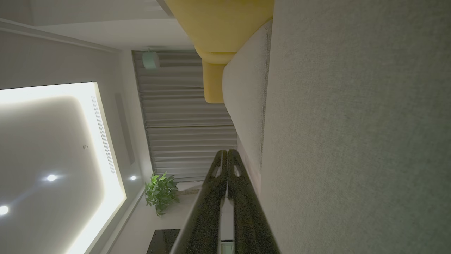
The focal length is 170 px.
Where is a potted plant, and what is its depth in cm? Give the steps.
Position in the image: (160, 192)
Opposite edges: (160, 175), (163, 214)
Apparent size = sqrt((163 - 160)^2 + (214 - 175)^2) = 39 px
Physical size: about 76.8 cm
Depth = focal length * physical size / apparent size = 170 * 76.8 / 39 = 334.8 cm
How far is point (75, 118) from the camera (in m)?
2.281
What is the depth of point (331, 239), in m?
0.173
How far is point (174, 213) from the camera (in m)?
3.362
